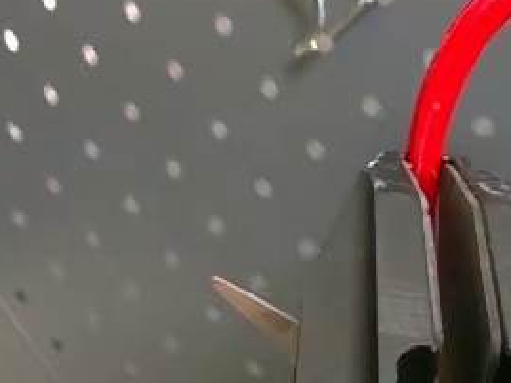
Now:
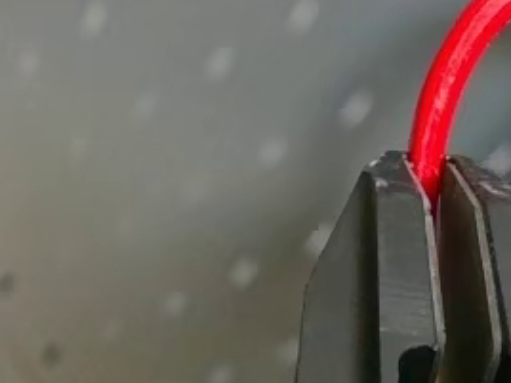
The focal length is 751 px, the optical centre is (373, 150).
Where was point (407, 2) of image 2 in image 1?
hidden
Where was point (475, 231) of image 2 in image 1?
on the gripper
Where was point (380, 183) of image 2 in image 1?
on the gripper
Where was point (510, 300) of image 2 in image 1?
on the gripper
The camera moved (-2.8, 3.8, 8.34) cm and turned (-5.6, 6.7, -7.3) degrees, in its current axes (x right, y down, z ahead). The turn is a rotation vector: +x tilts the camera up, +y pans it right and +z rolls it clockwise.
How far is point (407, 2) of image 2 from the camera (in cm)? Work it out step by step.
Same point in image 1: hidden, so can't triangulate
Depth: about 15.6 cm
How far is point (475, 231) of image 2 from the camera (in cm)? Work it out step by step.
Same point in image 1: it moves with the camera, so can't triangulate
Depth: about 9.8 cm
